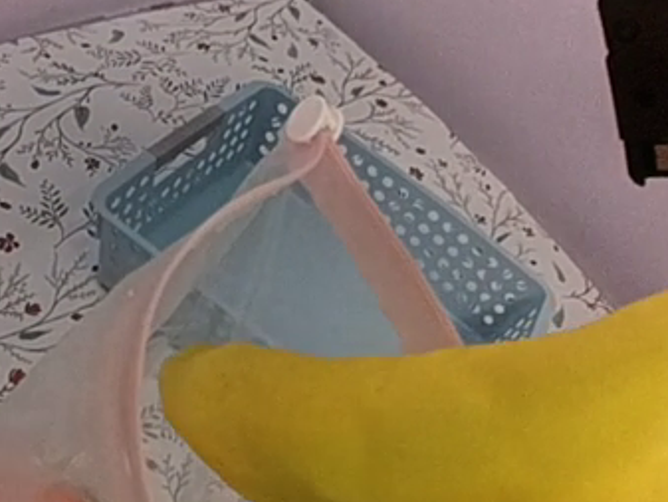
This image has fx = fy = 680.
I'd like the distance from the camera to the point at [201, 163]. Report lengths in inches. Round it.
Roughly 20 inches.

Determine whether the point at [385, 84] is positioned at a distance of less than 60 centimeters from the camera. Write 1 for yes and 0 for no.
0

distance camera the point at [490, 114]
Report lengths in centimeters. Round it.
78 centimeters or so.

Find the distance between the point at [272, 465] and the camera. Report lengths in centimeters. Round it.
Roughly 10 centimeters.

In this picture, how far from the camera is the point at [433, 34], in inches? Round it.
I'd say 31 inches.

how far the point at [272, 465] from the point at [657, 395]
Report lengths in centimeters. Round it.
approx 6 centimeters

